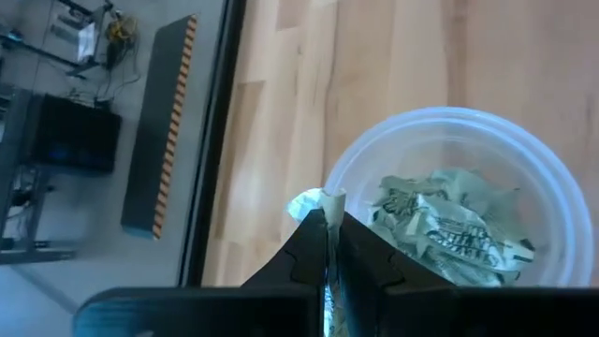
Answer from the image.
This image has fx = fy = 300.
Question: The point at (328, 133) is how far from the camera? Tell me briefly.
Answer: It's about 264 millimetres away.

Question: The point at (103, 204) is how far from the camera? Tell me briefly.
Answer: It's about 2229 millimetres away.

Question: The point at (142, 65) is how far from the camera? Tell me briefly.
Answer: It's about 2224 millimetres away.

